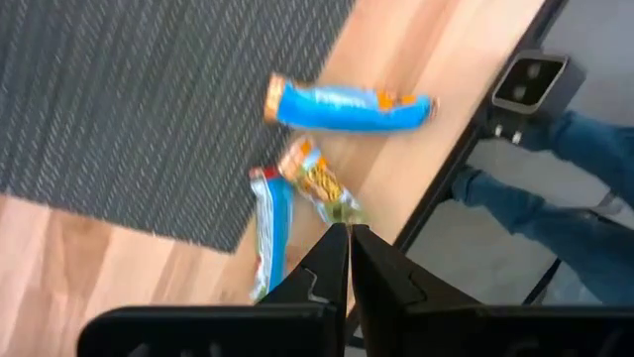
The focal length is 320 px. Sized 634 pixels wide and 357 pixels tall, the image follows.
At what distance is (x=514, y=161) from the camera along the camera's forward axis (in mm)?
1322

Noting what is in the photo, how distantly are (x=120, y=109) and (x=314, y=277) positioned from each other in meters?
0.206

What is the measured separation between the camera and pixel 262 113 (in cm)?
23.5

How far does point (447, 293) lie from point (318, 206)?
0.654 feet

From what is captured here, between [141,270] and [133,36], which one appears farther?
[141,270]

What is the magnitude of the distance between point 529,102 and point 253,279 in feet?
0.856

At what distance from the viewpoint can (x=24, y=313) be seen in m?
0.244

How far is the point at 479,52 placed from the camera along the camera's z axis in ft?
0.813

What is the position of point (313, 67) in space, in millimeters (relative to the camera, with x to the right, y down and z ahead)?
(-4, -80, 225)

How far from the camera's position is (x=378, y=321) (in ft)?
0.237

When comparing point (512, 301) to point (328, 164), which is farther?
point (512, 301)

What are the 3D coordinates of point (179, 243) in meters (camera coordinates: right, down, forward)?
(-0.111, 0.049, 0.254)

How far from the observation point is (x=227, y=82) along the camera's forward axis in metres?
0.221

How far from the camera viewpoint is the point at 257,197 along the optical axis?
10.15 inches

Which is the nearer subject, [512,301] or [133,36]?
[133,36]

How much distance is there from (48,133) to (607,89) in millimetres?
1684

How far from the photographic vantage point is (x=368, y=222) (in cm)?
29.3

